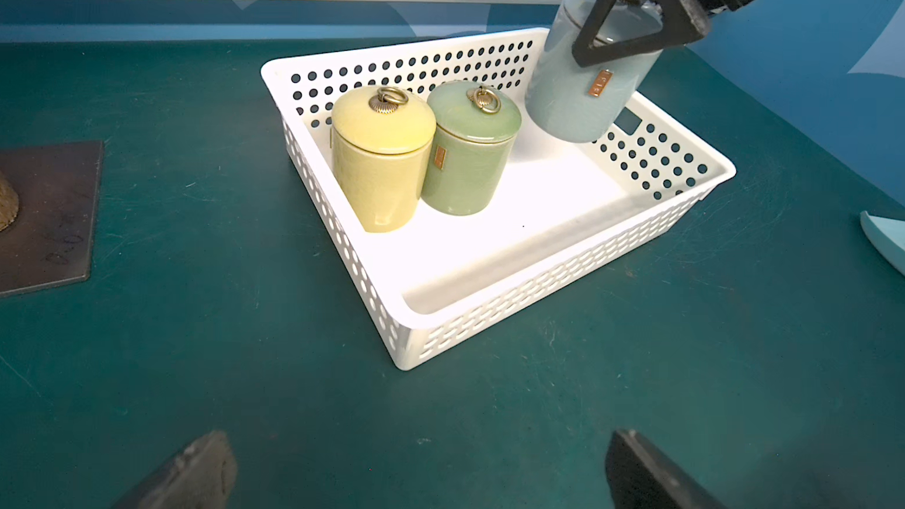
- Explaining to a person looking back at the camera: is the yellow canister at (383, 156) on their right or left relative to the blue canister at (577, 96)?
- Right.
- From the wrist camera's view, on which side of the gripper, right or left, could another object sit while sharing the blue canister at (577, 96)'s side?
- Right.
